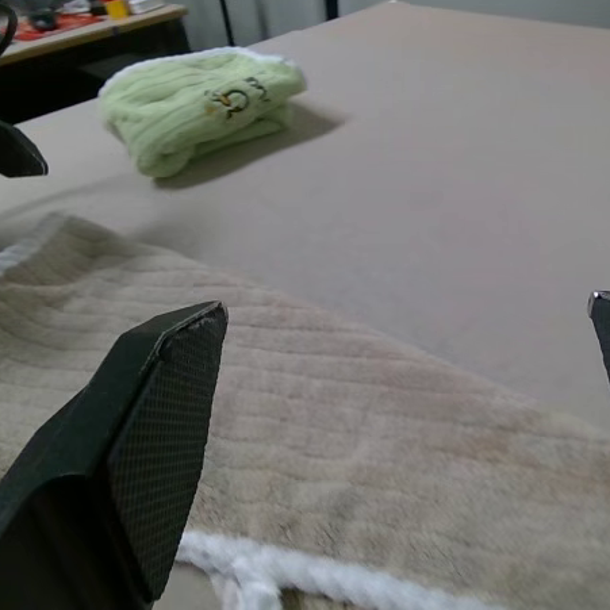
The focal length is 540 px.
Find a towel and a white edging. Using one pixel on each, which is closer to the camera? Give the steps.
Towel: at (179, 108), depth ≈ 41.5 cm
White edging: at (260, 570), depth ≈ 17.4 cm
Comparison: 17.4 < 41.5
Answer: white edging
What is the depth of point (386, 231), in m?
0.334
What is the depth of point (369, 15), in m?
0.805
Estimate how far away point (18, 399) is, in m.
0.250
